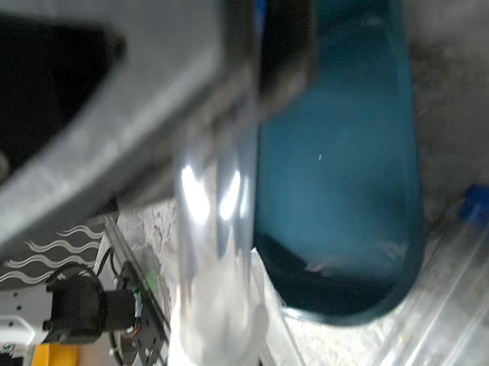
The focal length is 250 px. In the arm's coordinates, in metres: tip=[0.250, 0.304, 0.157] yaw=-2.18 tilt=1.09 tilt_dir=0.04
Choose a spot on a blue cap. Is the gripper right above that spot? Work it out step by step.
Blue cap: at (482, 197)
Where the gripper would land: (326, 320)
Offset right in the image ≈ 0.074 m
Offset up in the image ≈ 0.063 m
Image right, in the arm's axes = (cos(yaw), sin(yaw)) = (cos(-2.18), sin(-2.18)) = (-0.572, -0.820)
Image up, in the arm's axes = (-sin(yaw), cos(yaw)) = (0.820, -0.572)
Move = offset right · image right + offset up · image up = 0.074 · (-0.572, -0.820) + 0.063 · (0.820, -0.572) = (0.009, -0.097) m
New position = tip + move = (0.250, 0.304) + (0.009, -0.097) = (0.259, 0.207) m
Distance to move = √(0.009² + (-0.097)²) = 0.097 m
Lined up (within 0.02 m)? 0.097 ≥ 0.02, so no
